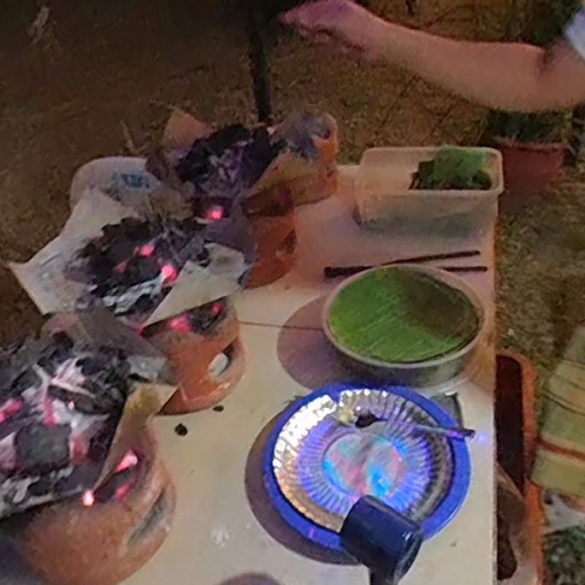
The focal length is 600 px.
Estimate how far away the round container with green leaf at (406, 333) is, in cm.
93.4
